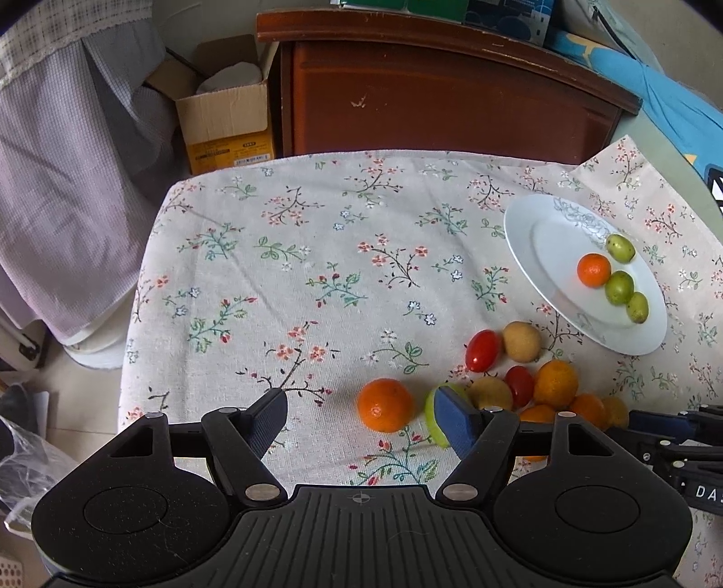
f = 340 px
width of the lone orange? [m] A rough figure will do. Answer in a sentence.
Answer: The real width of the lone orange is roughly 0.03 meters.
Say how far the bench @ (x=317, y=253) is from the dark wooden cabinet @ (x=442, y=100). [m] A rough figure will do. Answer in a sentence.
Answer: From the bench to the dark wooden cabinet it is 0.21 meters.
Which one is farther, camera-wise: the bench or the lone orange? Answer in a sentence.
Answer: Of the pair the bench and the lone orange, the one farther out is the bench.
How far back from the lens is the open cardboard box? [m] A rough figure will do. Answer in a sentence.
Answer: The camera sees the open cardboard box at a depth of 0.36 meters.
